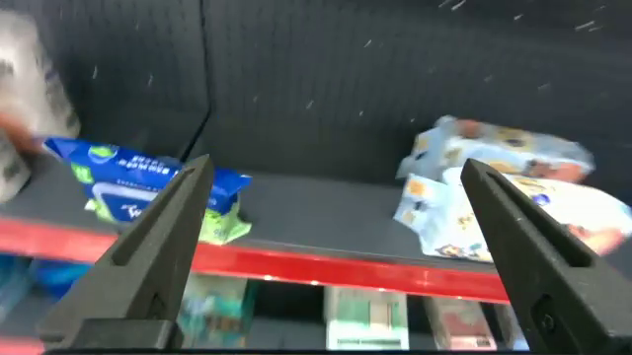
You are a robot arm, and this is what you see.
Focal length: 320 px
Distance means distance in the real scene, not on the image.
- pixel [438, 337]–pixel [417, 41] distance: 64.7 cm
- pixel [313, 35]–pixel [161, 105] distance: 32.1 cm
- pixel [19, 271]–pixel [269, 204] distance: 65.4 cm
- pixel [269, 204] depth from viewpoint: 45.6 cm
